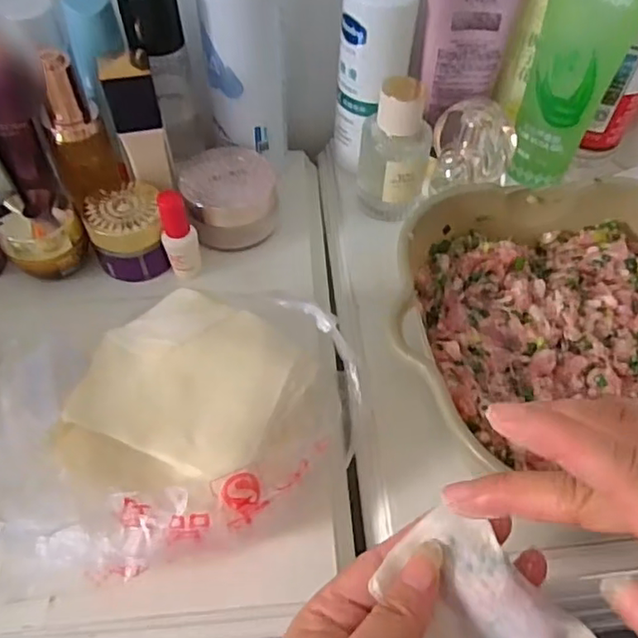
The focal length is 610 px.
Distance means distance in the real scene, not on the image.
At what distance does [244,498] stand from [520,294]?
0.675ft

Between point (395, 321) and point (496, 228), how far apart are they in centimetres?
14.1

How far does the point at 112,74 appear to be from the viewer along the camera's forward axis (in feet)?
1.295

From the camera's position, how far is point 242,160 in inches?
18.01

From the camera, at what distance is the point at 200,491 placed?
0.988 ft

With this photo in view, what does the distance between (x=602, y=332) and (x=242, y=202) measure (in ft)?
0.858

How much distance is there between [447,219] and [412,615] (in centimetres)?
25.9

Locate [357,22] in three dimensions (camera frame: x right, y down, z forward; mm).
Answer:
(28, -204, 430)

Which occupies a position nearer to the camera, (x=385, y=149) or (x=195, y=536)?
(x=195, y=536)

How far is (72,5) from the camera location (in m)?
0.400

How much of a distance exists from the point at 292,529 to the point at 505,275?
0.205 metres

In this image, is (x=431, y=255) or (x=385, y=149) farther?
(x=385, y=149)

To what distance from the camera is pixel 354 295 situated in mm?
445

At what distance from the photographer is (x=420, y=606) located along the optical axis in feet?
0.729

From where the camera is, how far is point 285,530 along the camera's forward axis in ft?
1.028

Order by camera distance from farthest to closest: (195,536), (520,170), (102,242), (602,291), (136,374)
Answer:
(520,170), (102,242), (602,291), (136,374), (195,536)

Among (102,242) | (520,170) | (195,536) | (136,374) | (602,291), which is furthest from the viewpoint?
(520,170)

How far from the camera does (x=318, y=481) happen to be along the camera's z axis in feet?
1.085

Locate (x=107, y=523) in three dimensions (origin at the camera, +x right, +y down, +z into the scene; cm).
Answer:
(-10.1, 9.8, 30.0)

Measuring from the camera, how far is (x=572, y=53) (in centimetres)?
40.8

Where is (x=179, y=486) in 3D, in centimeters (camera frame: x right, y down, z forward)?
(-6.7, 8.1, 30.0)

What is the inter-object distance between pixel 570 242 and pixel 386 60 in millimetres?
185
